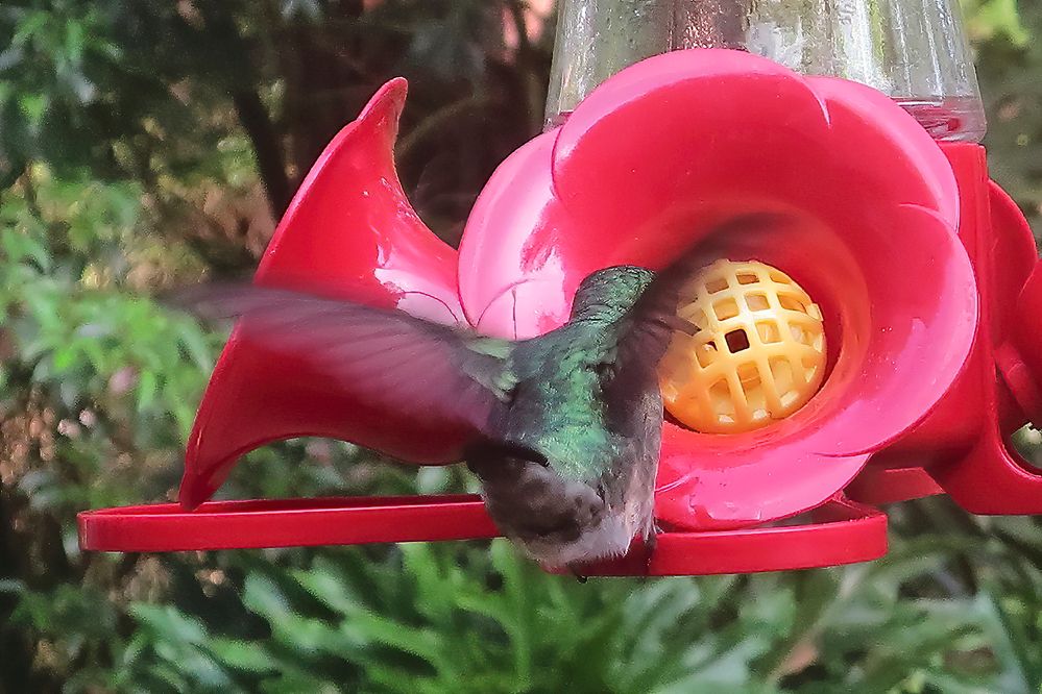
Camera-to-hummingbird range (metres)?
around 0.232 metres

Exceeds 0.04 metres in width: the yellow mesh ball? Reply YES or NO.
NO

